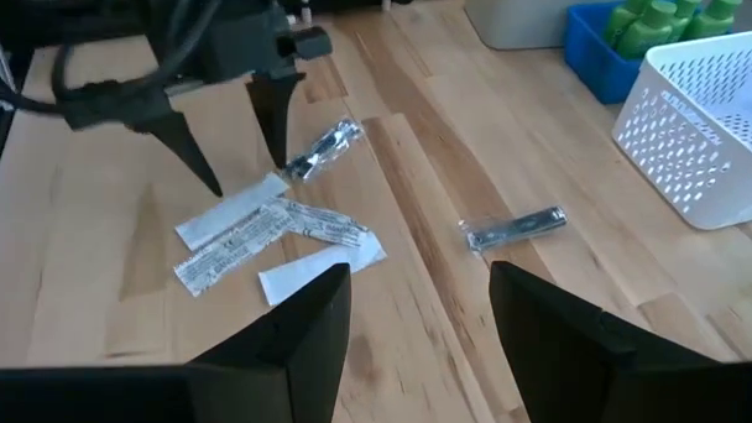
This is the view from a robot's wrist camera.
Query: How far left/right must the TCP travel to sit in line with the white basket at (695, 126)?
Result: Right by 22 centimeters
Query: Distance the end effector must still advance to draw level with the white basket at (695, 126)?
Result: 21 centimeters
